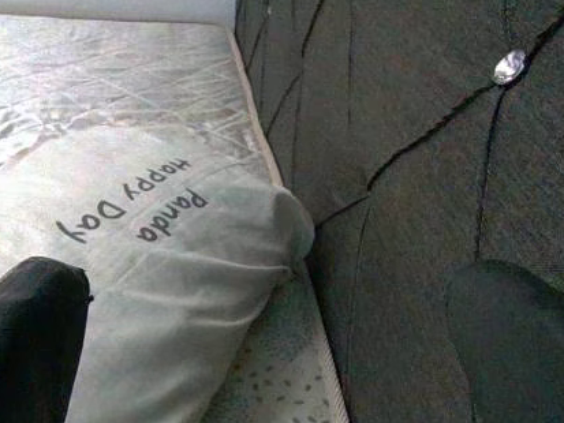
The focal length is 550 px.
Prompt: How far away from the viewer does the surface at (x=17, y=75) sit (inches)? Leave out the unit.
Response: 39.1

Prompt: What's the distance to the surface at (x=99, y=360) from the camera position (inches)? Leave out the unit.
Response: 13.6

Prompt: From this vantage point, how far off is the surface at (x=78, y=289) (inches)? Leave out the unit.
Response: 3.7

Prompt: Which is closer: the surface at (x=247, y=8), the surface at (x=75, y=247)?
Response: surface at (x=75, y=247)

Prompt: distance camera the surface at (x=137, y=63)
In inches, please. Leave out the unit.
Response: 43.2

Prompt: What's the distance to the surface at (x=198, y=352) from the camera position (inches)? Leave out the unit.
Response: 15.9

